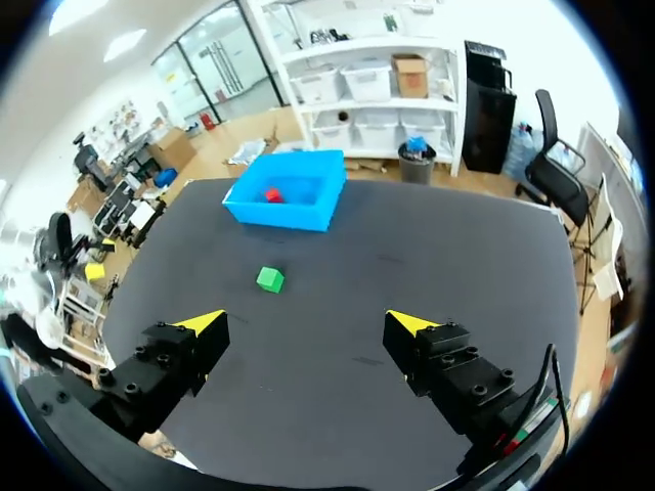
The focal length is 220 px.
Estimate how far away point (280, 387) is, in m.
0.254
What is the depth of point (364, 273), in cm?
32.5
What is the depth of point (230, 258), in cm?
42.5
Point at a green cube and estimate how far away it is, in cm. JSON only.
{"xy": [268, 279], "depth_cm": 33.4}
